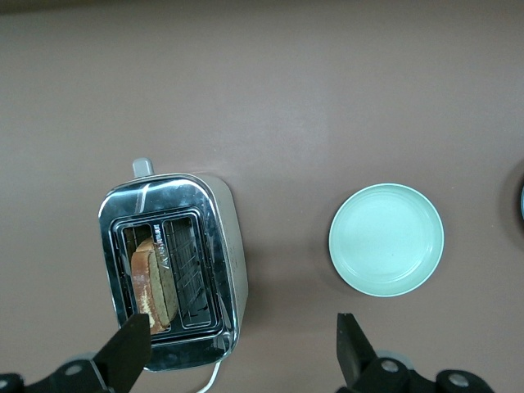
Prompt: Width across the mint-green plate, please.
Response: ~7.8 in

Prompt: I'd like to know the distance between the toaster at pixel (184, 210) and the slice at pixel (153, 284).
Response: ~3.6 in

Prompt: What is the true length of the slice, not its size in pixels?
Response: ~4.2 in

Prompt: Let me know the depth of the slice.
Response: ~14.2 in

